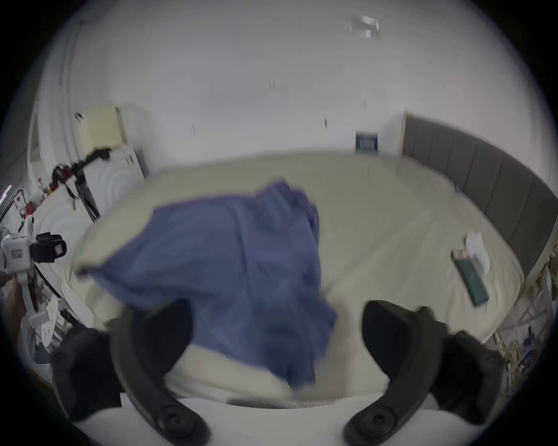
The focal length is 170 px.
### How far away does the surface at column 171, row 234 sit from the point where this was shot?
Roughly 41.0cm.

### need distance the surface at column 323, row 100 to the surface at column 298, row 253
Somewhere around 104.5cm.

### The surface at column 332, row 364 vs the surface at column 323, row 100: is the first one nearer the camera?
Yep.

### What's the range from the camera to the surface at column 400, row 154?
Maybe 95.2cm.

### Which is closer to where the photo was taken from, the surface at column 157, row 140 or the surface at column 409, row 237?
It's the surface at column 409, row 237.

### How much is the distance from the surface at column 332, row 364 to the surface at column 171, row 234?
approx 48.5cm

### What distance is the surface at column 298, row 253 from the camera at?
Roughly 32.2cm.

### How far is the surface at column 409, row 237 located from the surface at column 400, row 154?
Somewhere around 101.0cm.

